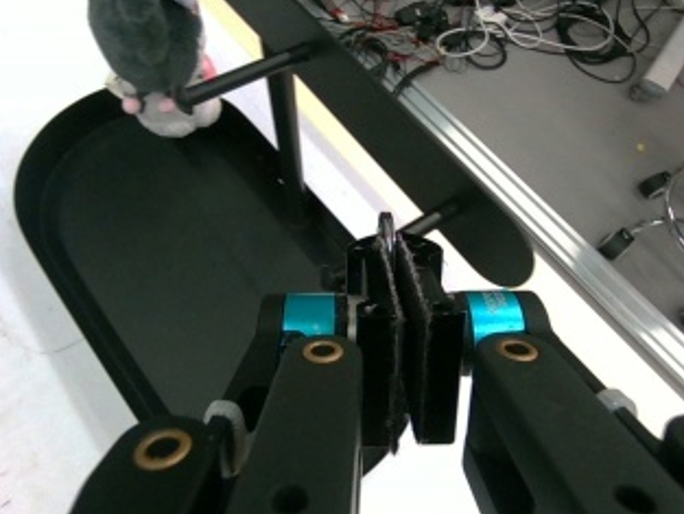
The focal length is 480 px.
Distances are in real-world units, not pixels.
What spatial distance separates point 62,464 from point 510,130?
3.923 feet

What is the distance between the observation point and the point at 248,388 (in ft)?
0.243

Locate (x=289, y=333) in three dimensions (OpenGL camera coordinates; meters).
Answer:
(-0.010, -0.014, -0.086)

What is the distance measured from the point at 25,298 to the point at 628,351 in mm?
394

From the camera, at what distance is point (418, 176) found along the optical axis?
0.126m

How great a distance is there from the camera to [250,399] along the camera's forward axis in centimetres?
7.5

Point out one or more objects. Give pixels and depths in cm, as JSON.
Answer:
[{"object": "flat bar", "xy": [370, 103], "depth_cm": 12.9}, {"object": "free peg", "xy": [433, 219], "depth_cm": 11.5}]

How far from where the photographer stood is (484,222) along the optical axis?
0.378 ft

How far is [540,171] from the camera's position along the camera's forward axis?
45.72 inches

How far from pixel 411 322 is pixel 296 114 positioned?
0.508 feet

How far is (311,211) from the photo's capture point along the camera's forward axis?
30.9 centimetres

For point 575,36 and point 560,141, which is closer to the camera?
point 560,141

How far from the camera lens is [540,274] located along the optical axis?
13.40 inches

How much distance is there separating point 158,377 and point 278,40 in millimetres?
207

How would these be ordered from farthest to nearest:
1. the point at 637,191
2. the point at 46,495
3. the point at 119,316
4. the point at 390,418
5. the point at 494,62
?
the point at 494,62 > the point at 637,191 > the point at 119,316 > the point at 46,495 > the point at 390,418

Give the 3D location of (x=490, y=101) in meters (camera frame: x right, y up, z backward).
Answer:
(0.387, 0.405, -1.236)

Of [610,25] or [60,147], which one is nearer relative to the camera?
[60,147]

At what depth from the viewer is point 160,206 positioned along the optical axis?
12.59 inches
